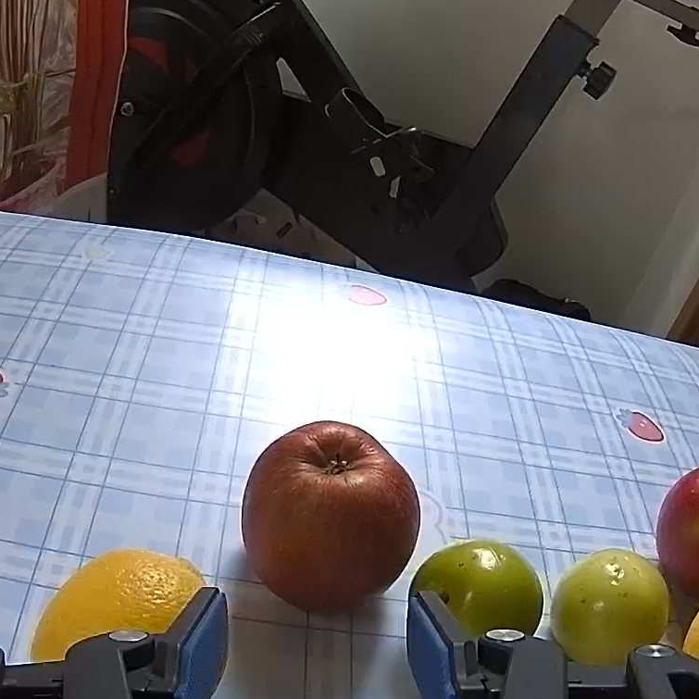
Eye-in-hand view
(1) Not the length, the width: how wide is the large dull-red apple near (330, 509) in m? Return JSON.
Solution: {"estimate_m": 0.064}
(2) Which one is more in the foreground, the large dull-red apple near (330, 509) or the big lemon near (124, 589)? Return JSON.
Solution: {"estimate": "big lemon"}
